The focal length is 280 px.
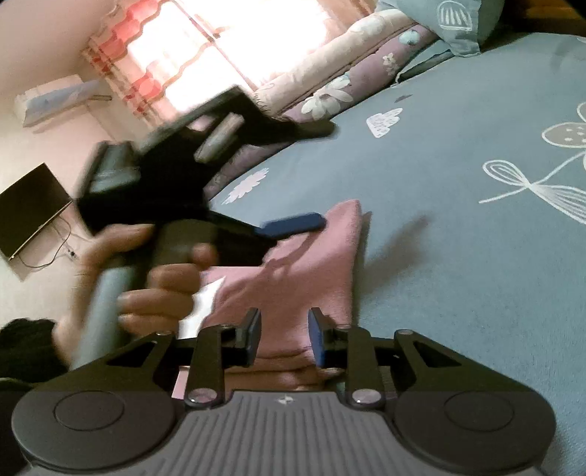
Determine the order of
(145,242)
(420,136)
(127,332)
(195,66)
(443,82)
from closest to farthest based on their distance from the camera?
1. (127,332)
2. (145,242)
3. (420,136)
4. (443,82)
5. (195,66)

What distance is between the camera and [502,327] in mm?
96

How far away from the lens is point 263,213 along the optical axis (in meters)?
0.436

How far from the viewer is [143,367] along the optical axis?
0.201 ft

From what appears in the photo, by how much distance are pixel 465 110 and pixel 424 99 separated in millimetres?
128

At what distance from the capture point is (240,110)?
0.478 feet

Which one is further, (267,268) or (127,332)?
(267,268)

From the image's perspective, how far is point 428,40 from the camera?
526 mm

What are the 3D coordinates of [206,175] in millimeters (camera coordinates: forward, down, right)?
(171, -41, -55)

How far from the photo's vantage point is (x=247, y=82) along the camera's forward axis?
1.948 meters

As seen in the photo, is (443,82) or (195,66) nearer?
(443,82)

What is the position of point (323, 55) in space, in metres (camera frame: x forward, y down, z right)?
(0.654, -0.515, 0.087)

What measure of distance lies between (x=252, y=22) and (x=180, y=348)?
233.1 cm

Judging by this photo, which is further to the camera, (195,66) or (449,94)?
(195,66)

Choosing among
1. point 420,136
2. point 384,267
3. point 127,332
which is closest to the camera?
point 127,332

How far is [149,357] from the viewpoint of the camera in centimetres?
6.8

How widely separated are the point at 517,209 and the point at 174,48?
258.7cm

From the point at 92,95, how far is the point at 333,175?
285.8 cm

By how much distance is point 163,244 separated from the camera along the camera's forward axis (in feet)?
0.535

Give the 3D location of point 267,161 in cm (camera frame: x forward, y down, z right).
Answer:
(77.7, -22.0, -7.2)

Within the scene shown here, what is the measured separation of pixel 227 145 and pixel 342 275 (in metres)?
0.112

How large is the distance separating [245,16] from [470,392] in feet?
7.839

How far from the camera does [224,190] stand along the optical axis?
86.6cm
